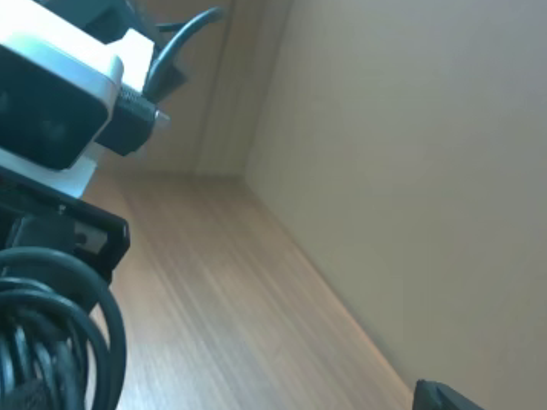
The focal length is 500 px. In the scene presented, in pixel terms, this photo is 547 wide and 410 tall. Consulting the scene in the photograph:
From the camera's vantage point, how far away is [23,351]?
12.4cm

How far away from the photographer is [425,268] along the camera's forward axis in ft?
2.13

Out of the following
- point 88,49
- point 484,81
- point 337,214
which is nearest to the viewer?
point 88,49

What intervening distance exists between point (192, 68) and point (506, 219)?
592 mm

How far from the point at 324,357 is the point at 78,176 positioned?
1.744ft

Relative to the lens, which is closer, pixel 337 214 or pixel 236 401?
pixel 236 401

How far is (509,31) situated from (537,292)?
0.28 m

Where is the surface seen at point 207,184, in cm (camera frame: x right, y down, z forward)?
(-13.5, -4.1, 100.2)

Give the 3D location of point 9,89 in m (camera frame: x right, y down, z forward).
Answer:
(-0.080, -0.035, 0.146)

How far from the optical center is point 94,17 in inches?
8.68

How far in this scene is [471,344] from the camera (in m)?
0.59

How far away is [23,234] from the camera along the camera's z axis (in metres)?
0.16

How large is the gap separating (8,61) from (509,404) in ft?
1.91

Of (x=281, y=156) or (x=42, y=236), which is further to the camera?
(x=281, y=156)

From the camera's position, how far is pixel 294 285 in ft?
2.57

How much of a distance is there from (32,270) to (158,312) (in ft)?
1.68

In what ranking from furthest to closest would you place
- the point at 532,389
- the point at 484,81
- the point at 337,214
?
the point at 337,214 > the point at 484,81 > the point at 532,389

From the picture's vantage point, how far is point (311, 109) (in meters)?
0.87

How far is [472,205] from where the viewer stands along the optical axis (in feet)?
1.94

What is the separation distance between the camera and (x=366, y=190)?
745mm

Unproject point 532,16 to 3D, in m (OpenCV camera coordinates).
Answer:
(0.269, -0.197, 0.541)

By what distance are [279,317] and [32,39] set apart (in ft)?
2.00
